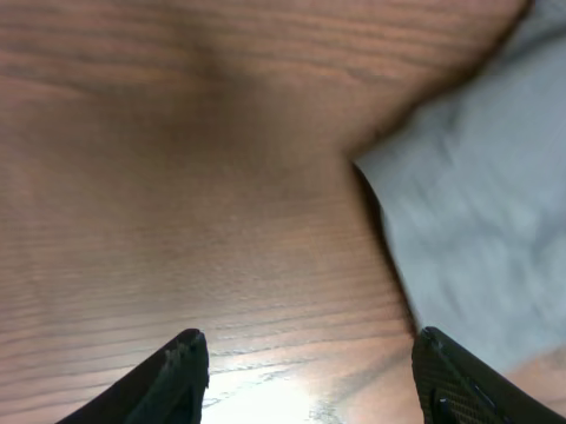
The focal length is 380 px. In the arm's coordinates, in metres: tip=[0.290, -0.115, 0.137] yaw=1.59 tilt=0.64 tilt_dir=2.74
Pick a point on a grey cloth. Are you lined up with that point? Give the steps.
Grey cloth: at (527, 176)
Where the gripper would land if lowered straight down: (240, 295)
Offset right in the picture: about 0.208 m
Offset up in the picture: about 0.086 m
Picture right, in the arm's axes = (cos(yaw), sin(yaw)) = (cos(1.59), sin(1.59)) = (-0.019, 1.000)
Picture up, in the arm's axes = (-sin(yaw), cos(yaw)) = (-1.000, -0.019)
Move = offset right * picture right + offset up * picture up = 0.208 * (-0.019, 1.000) + 0.086 * (-1.000, -0.019) = (-0.090, 0.206) m
Target = tip + move = (0.290, -0.115) + (-0.090, 0.206) = (0.200, 0.091) m
Length of the move = sqrt((-0.090)^2 + 0.206^2) = 0.225 m
Lined up (within 0.02 m)? 0.225 >= 0.02, so no
